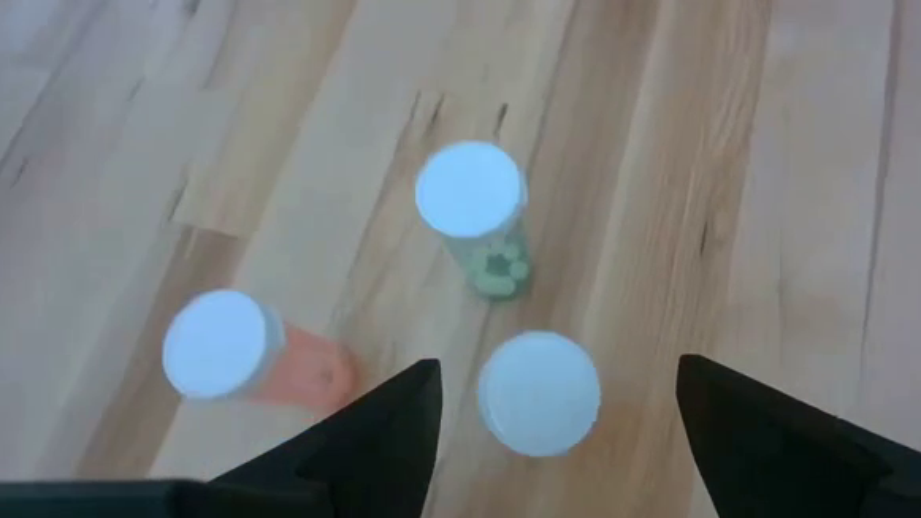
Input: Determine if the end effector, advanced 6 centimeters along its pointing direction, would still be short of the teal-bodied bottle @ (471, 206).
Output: No
